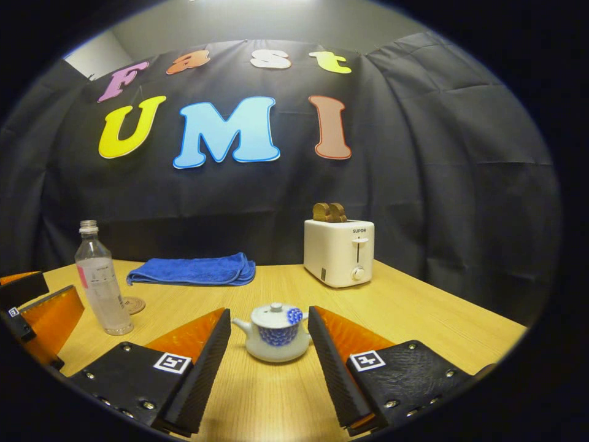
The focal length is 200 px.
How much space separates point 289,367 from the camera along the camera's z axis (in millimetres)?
165

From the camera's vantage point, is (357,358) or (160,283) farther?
(160,283)

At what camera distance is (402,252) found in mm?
622

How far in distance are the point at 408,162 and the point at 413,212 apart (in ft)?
0.69

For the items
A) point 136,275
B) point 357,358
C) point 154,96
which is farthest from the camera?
point 154,96

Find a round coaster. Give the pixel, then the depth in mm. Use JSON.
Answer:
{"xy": [134, 305], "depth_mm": 251}

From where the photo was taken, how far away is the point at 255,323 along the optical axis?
6.69 inches

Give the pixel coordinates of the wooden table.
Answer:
[426,319]

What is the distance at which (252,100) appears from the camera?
581 mm

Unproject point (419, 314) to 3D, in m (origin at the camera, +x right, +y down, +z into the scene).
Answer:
(0.224, 0.176, 0.250)

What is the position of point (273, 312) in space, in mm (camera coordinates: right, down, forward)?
(-19, 107, 183)

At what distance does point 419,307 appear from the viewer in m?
0.27

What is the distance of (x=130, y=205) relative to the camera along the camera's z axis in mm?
493

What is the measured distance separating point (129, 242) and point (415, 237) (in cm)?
101.8

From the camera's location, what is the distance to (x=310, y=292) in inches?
15.62

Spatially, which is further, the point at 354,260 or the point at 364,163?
the point at 364,163

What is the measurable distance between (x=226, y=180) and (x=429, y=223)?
693 millimetres

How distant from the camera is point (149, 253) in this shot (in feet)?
1.74

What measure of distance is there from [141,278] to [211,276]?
0.21 metres
